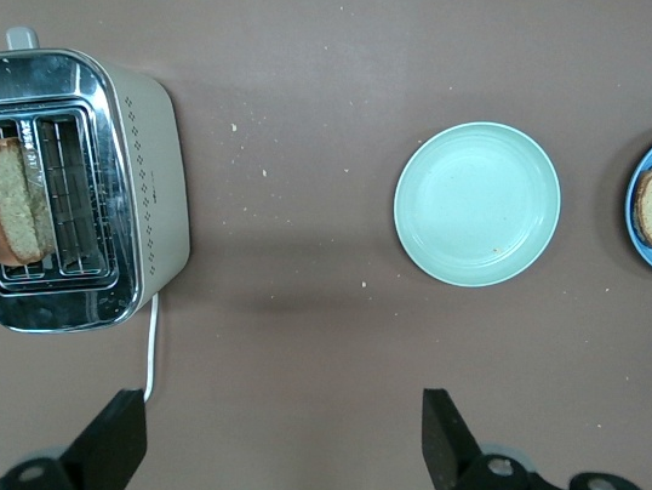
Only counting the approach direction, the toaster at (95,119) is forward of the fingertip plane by two hundred thirty-nine millimetres.
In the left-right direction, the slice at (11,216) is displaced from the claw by two hundred thirty-five millimetres left.
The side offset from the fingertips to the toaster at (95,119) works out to one hundred seventy-five millimetres left.
